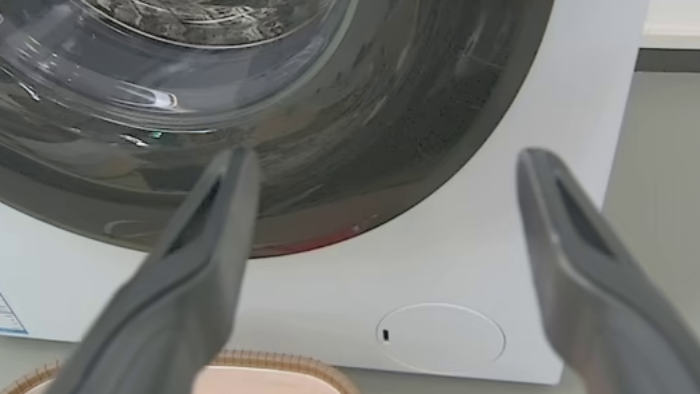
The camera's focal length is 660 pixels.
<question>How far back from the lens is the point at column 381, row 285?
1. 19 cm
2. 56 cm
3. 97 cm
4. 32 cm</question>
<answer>2.</answer>
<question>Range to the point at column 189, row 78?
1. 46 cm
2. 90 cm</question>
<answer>1.</answer>
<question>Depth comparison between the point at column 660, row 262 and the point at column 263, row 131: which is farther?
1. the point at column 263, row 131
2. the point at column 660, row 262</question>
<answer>2.</answer>
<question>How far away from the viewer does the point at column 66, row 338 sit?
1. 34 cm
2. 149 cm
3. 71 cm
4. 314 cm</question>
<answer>3.</answer>
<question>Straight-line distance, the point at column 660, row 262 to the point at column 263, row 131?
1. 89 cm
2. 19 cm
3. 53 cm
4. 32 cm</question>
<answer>3.</answer>
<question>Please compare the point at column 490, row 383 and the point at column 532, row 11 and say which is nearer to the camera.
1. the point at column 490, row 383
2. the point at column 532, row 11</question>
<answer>2.</answer>
